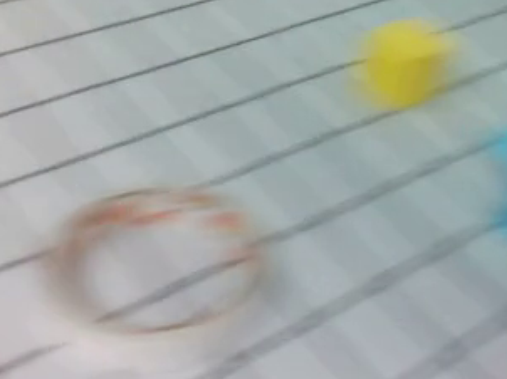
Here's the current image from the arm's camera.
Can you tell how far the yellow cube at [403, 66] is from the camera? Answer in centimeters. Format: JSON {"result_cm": 53.9}
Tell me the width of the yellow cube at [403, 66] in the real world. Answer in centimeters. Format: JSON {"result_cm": 4.7}
